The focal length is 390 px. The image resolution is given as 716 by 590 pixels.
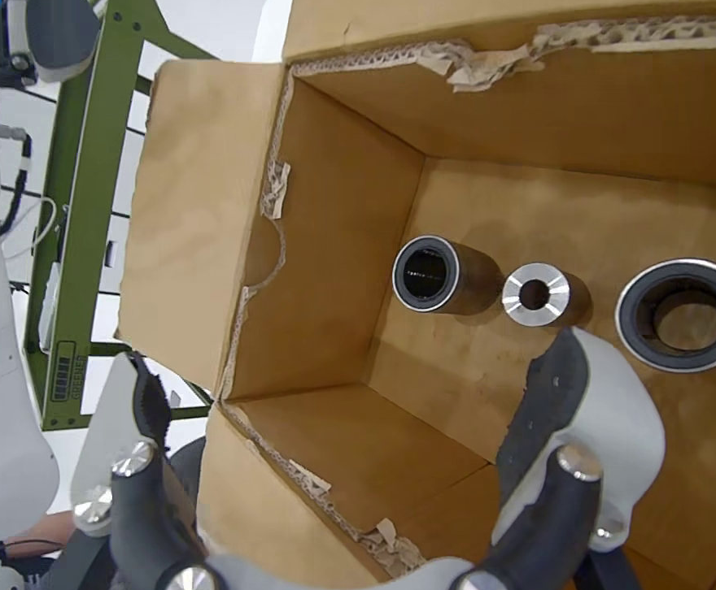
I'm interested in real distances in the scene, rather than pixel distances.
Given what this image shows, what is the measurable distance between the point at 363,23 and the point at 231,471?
27.1 cm

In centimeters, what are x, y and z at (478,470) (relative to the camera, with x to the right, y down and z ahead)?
(8.6, 12.9, 27.0)

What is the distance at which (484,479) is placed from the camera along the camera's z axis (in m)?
0.262

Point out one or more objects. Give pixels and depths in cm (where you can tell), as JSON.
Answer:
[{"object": "small silver bushing", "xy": [535, 298], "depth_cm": 24.1}, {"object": "dark metal sleeve", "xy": [425, 275], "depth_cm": 28.4}, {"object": "large ring", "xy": [683, 314]}]

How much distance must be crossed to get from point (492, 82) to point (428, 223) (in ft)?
0.594

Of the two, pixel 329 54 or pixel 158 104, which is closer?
pixel 329 54

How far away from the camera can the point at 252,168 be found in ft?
0.829

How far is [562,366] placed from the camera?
90 millimetres

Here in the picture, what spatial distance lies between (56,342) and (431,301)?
0.601 m

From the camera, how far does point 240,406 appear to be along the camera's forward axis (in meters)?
0.268

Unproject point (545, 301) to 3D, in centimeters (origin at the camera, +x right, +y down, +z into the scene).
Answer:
(11.6, 0.5, 24.4)

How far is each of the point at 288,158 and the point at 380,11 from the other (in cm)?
9.8

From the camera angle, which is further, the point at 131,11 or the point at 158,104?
the point at 131,11

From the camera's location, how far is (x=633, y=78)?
13.9cm

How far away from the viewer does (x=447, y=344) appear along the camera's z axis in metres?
0.322

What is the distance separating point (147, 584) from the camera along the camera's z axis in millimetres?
55

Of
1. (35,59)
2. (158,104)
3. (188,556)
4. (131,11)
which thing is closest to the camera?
(188,556)

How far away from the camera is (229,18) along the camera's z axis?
198.7 cm
